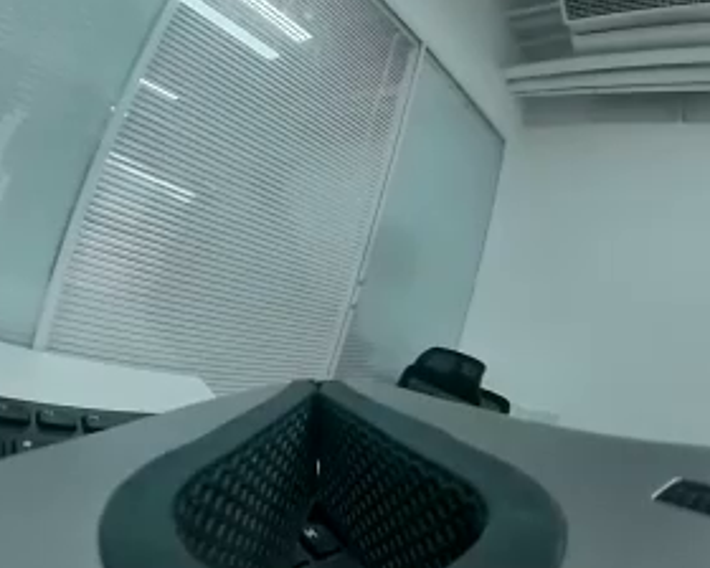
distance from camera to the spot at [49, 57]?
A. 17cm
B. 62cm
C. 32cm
B. 62cm
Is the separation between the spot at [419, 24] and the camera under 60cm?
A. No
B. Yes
A. No
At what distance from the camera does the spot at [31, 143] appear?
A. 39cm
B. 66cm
B. 66cm
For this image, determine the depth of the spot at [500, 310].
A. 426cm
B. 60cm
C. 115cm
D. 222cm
D. 222cm
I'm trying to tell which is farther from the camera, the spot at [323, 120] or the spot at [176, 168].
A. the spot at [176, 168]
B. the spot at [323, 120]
B. the spot at [323, 120]
